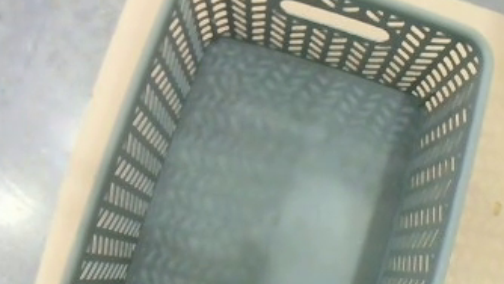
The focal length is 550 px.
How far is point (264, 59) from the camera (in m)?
0.466
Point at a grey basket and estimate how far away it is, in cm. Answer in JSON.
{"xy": [275, 209], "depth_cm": 45.2}
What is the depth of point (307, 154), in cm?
45.9
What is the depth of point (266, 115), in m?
0.460
